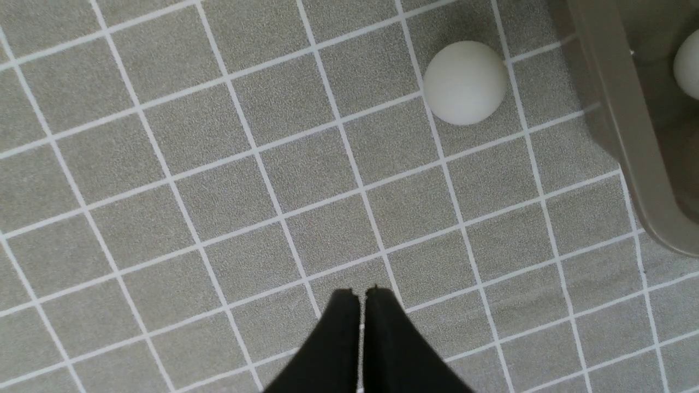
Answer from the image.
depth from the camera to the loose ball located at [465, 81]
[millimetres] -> Looks like 232 millimetres.
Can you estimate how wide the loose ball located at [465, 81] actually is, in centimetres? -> About 4.0 centimetres.
